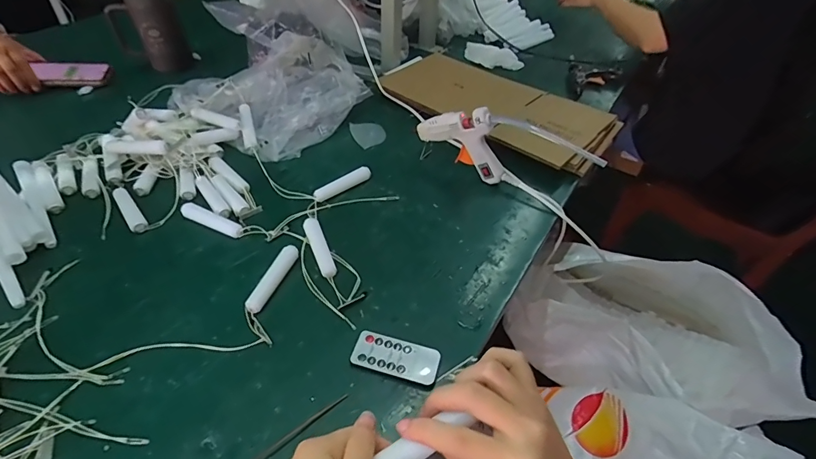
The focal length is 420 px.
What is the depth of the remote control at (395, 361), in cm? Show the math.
Opposite edges: (354, 346), (438, 369)
True size across the line of sight ≈ 8.5 cm
Size in pixels = √((438 - 354)² + (369 - 346)²) = 87 px
Depth = focal length · true size / size in pixels = 420 · 8.5 / 87 = 41.0 cm
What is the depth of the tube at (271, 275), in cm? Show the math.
Opposite edges: (295, 246), (248, 312)
True size across the line of sight ≈ 9.0 cm
Size in pixels = √((295 - 248)² + (312 - 246)²) = 81 px
Depth = focal length · true size / size in pixels = 420 · 9.0 / 81 = 46.7 cm
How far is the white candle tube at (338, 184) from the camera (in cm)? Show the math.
Opposite edges: (314, 198), (370, 170)
True size across the line of sight ≈ 8.9 cm
Size in pixels = √((370 - 314)² + (198 - 170)²) = 63 px
Depth = focal length · true size / size in pixels = 420 · 8.9 / 63 = 59.3 cm
